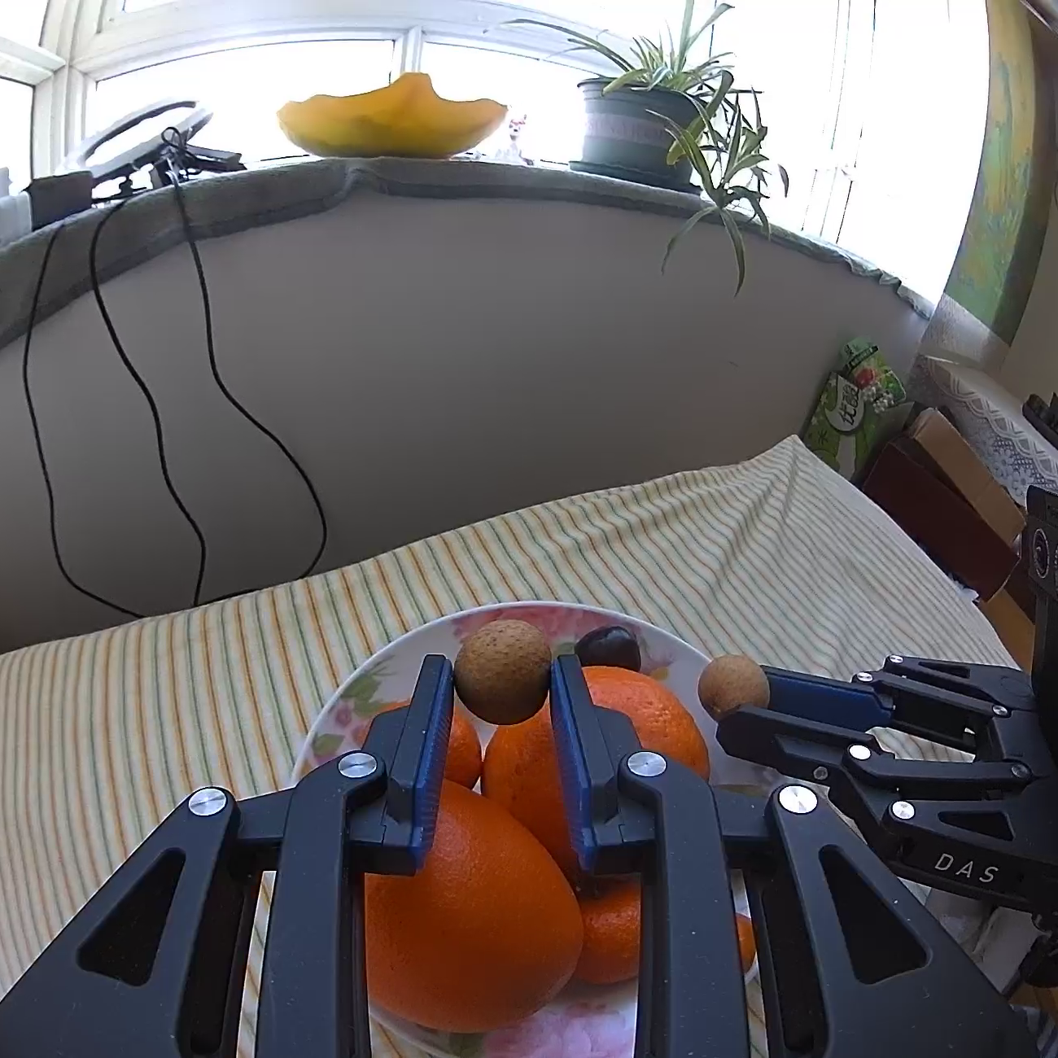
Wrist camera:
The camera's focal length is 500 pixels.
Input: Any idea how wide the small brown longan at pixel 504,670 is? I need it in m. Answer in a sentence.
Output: The small brown longan at pixel 504,670 is approximately 0.023 m in width.
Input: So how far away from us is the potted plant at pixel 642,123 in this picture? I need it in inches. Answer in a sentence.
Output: The distance between the lens and the potted plant at pixel 642,123 is 13.5 in.
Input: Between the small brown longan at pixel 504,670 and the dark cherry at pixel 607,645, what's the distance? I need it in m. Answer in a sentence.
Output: Measured in 3D, the distance from the small brown longan at pixel 504,670 to the dark cherry at pixel 607,645 is 0.078 m.
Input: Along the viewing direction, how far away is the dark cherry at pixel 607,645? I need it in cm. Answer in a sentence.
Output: The range from the camera to the dark cherry at pixel 607,645 is 18.0 cm.
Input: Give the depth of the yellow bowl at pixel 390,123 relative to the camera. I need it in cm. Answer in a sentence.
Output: The yellow bowl at pixel 390,123 is at a depth of 23.9 cm.
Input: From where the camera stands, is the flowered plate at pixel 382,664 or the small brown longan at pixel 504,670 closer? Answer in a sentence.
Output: Weighing the flowered plate at pixel 382,664 against the small brown longan at pixel 504,670 for camera distance, the nearer is the small brown longan.
